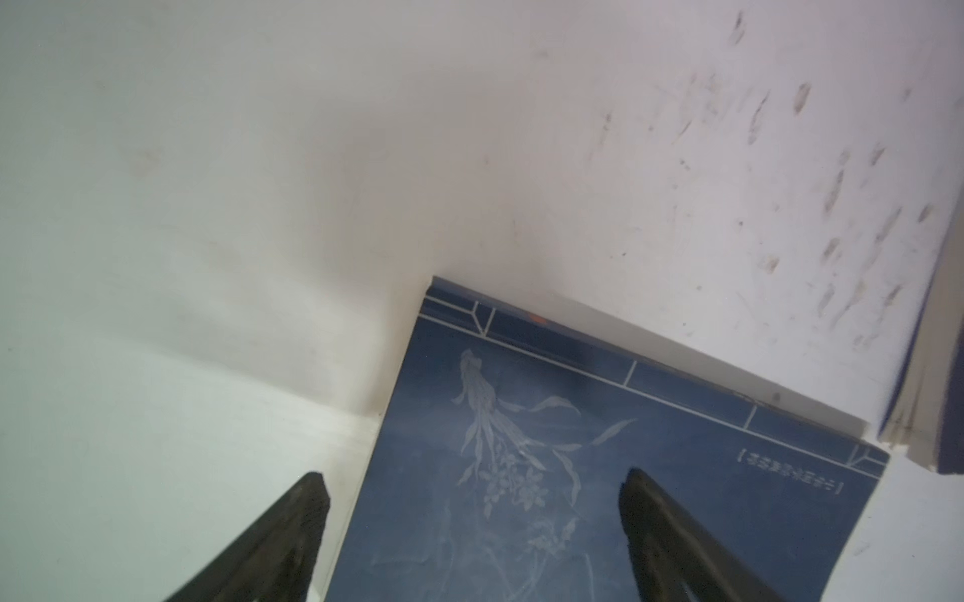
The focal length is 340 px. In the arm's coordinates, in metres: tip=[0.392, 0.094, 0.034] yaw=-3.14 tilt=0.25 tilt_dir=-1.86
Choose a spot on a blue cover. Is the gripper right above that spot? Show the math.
Blue cover: pixel (527, 412)
Going straight down, the gripper lands at: (474, 459)
Error right in the image ≈ 0.017 m
Error up in the image ≈ 0.014 m
Image right, in the arm's axes = (cos(yaw), sin(yaw)) = (cos(-3.14), sin(-3.14)) = (-1.000, -0.002)
Image up, in the arm's axes = (-sin(yaw), cos(yaw)) = (0.002, -1.000)
Move = error right × image right + error up × image up = 0.017 × (-1.000, -0.002) + 0.014 × (0.002, -1.000) = (-0.017, -0.014) m
New position = tip + move = (0.392, 0.094) + (-0.017, -0.014) = (0.375, 0.080) m
Length of the move = √((-0.017)² + (-0.014)²) = 0.022 m
Lined up (within 0.02 m)? 0.022 ≥ 0.02, so no
